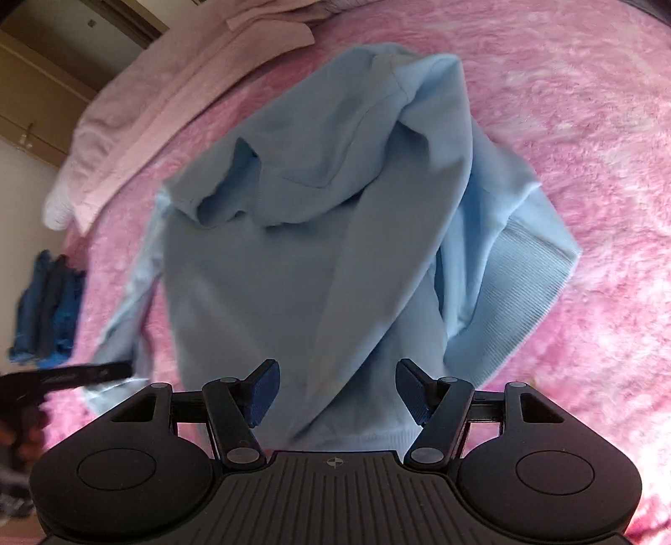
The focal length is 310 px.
How far off is the sweatshirt at 293,273 from whoever took this picture? Roughly is fine. Around 27 cm
Which one is less deep in the scene, the surface at 455,151 or the surface at 552,102? The surface at 455,151
I'm wondering how far the surface at 278,220 is from the sweatshirt at 293,273. Roughly is fine. Around 5 cm
Which is closer to the camera if you compare the surface at 243,325 and the surface at 144,136? The surface at 243,325
Of the surface at 278,220 and the surface at 172,49, is the latter farther from the camera? Yes or no? Yes
Estimate depth: the surface at 107,289. Roughly is fine. Around 51 cm
Taking depth into account, what's the distance between the surface at 144,136 and the surface at 107,289? Roughly is fine. Around 33 cm
